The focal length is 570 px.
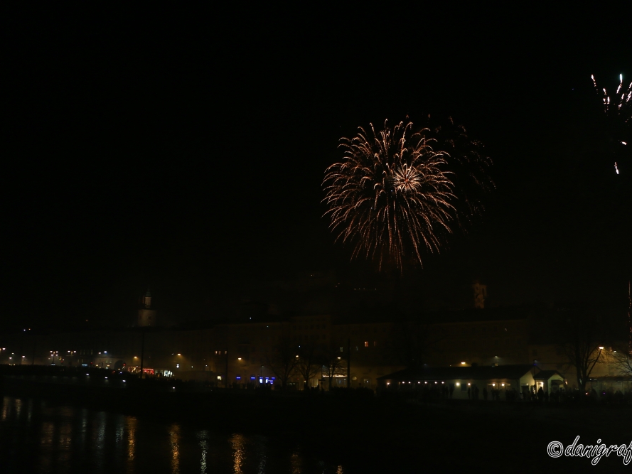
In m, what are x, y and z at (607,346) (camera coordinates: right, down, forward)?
(30.12, 11.30, 58.53)

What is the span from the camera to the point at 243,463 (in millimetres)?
32576

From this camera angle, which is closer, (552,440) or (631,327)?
(552,440)

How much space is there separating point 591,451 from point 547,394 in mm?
16113

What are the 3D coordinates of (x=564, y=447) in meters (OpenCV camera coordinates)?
(11.46, 9.69, 26.12)

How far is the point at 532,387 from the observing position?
4640cm

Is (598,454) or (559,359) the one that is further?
(559,359)

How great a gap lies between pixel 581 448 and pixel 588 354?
30.1 metres

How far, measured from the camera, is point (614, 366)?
197ft

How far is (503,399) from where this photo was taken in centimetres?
4261

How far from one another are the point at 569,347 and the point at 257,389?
107ft

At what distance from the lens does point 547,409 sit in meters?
33.4

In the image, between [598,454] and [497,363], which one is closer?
[598,454]

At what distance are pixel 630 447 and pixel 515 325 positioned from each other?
51.6m

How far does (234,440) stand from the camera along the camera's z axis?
136 ft

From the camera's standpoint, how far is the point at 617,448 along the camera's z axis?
2436cm

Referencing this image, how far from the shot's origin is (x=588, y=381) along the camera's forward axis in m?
54.8

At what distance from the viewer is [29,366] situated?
248ft

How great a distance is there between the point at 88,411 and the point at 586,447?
184 ft

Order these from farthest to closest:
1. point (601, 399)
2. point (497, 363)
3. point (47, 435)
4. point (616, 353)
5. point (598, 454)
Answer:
1. point (497, 363)
2. point (616, 353)
3. point (47, 435)
4. point (601, 399)
5. point (598, 454)

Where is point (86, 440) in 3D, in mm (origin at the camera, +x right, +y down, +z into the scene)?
(-16719, 14807, 41916)

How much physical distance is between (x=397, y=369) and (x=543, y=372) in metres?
30.9

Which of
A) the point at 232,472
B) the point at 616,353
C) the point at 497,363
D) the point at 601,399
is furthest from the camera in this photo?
the point at 497,363
